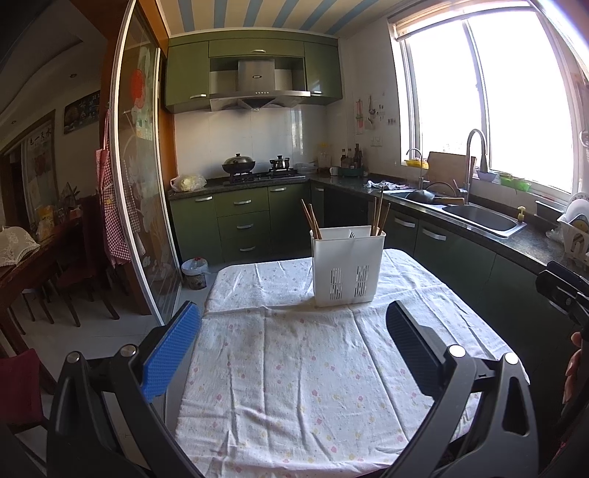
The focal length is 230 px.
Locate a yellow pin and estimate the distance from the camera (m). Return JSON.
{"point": null, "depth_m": null}
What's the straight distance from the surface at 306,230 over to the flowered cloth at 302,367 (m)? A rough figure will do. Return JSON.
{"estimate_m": 1.9}
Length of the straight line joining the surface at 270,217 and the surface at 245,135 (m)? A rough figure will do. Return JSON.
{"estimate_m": 1.0}
